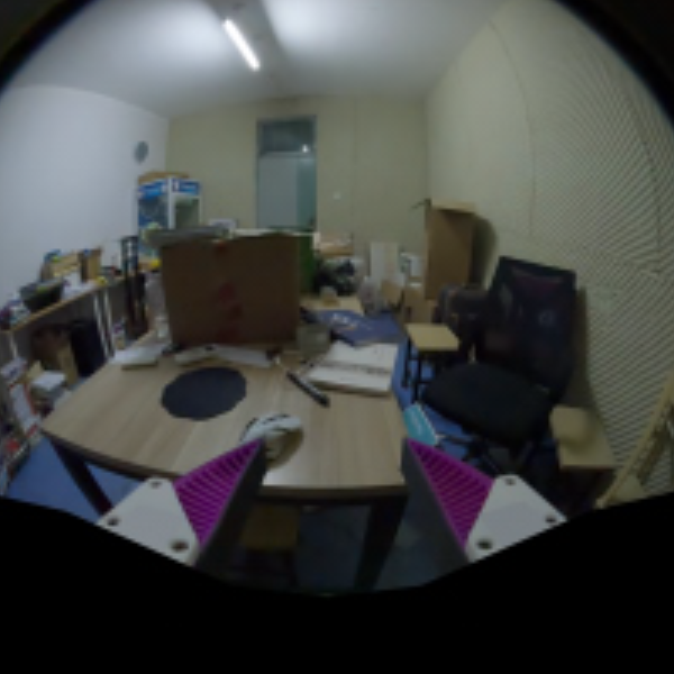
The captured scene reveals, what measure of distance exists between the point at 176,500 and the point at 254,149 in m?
4.393

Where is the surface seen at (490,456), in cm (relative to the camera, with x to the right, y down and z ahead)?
(73.9, 57.6, 119.1)

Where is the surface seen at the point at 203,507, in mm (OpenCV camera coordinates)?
(-47, 62, 85)

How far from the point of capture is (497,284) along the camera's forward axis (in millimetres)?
1318

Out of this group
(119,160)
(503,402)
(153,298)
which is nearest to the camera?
(153,298)

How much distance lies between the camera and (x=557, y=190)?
3.589ft

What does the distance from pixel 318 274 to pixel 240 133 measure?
342.5 centimetres

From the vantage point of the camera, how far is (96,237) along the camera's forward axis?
2.236 meters

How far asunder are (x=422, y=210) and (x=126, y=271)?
3764mm

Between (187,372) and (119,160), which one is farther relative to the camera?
(119,160)

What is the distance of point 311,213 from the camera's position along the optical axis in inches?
148.60

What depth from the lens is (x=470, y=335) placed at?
137.2 cm

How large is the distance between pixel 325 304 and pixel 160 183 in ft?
10.666

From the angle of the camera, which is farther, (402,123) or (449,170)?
(402,123)

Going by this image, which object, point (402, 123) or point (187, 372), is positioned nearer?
point (187, 372)

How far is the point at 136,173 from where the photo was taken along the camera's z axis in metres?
2.694

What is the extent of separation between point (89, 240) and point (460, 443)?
3673 mm

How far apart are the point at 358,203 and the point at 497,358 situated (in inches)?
123.35

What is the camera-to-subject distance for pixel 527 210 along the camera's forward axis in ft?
4.769

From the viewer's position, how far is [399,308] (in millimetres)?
3016

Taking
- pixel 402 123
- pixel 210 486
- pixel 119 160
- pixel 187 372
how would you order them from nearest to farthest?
1. pixel 210 486
2. pixel 187 372
3. pixel 119 160
4. pixel 402 123

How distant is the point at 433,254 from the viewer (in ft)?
7.134

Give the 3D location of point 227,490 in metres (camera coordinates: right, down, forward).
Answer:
(-0.043, 0.061, 0.100)
